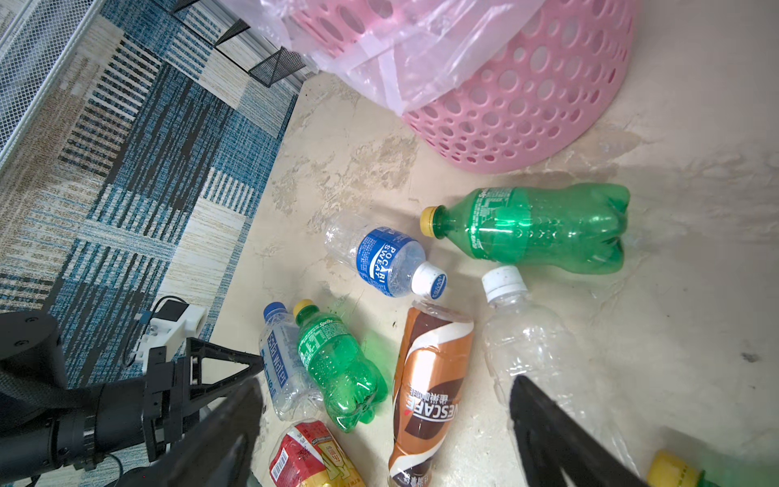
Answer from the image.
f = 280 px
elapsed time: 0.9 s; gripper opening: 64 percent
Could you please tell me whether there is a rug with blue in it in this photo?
Yes, there is.
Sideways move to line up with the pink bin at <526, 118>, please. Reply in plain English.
Just about 114 mm right.
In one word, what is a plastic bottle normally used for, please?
Drinking
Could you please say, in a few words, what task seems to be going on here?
Picking up empty bottles
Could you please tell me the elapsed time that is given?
The elapsed time is 0.9 s.
